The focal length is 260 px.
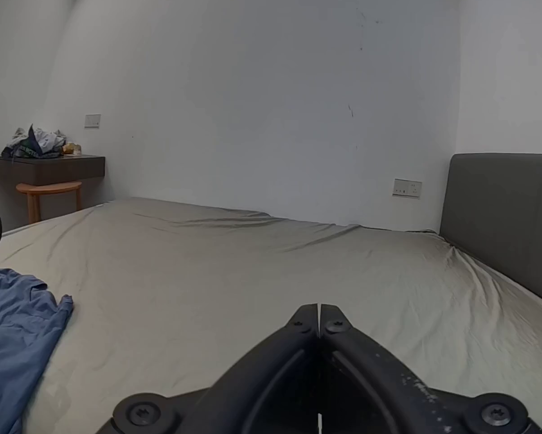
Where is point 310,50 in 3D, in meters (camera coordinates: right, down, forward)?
(0.186, -0.948, 1.240)

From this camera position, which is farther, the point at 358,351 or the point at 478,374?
the point at 478,374

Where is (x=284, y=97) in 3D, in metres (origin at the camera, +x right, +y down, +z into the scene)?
(0.056, -0.660, 1.324)

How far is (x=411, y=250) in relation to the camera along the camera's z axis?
1.035 m

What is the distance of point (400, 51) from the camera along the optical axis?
1.149 metres

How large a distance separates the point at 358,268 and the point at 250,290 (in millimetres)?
394

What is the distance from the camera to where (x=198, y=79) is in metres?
1.373

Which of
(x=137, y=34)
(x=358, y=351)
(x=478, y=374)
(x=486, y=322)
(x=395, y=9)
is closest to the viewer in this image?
(x=358, y=351)

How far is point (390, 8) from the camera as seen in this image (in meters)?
1.089

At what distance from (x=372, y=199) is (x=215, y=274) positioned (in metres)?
1.007

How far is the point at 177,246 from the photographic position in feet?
2.982

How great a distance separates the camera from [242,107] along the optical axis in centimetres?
137.1

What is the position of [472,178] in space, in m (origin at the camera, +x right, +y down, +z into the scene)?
(0.981, -0.175, 0.970)

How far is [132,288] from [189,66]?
1.335 m

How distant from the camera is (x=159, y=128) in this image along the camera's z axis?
1.472 m

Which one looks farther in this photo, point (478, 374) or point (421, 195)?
point (421, 195)

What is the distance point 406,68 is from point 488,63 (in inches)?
19.25

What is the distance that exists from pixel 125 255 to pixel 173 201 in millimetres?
826

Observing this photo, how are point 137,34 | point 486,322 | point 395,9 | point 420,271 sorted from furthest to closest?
point 137,34, point 395,9, point 420,271, point 486,322

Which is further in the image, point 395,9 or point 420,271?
point 395,9

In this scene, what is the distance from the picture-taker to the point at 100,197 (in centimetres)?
165.8

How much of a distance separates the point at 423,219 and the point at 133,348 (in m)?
1.522

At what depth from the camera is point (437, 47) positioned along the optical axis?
3.580 ft
